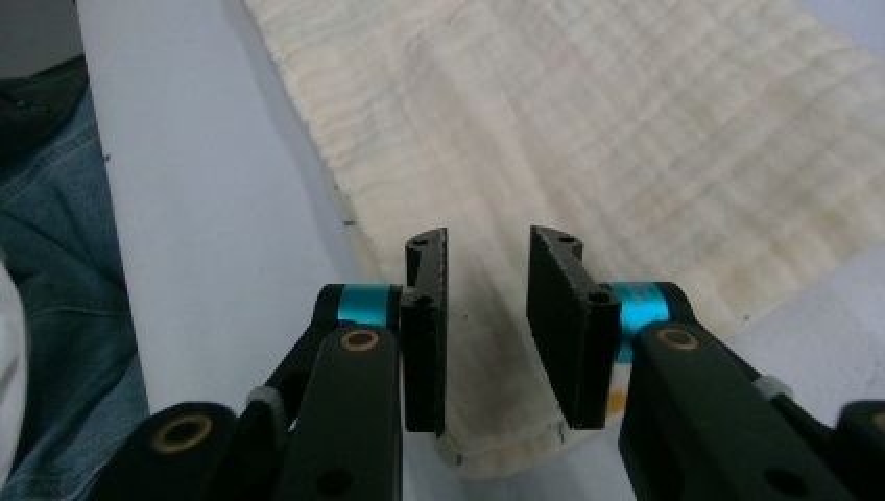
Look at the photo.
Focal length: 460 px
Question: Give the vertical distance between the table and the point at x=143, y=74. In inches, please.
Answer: ~0.0 inches

